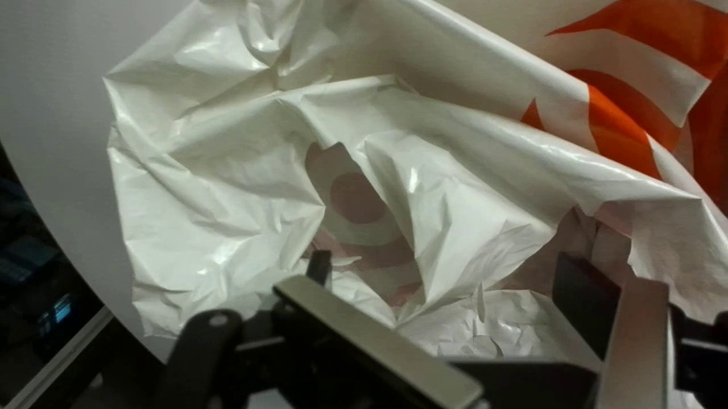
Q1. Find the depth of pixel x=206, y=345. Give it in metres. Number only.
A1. 0.095

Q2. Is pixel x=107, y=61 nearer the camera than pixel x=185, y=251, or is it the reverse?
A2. pixel x=185, y=251

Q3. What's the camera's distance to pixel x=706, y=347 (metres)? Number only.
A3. 0.111

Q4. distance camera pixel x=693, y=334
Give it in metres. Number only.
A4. 0.112

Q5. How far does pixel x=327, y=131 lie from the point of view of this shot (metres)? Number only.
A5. 0.218

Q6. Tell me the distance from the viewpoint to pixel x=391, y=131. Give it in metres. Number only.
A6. 0.224

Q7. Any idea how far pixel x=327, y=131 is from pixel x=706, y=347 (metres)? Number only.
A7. 0.172

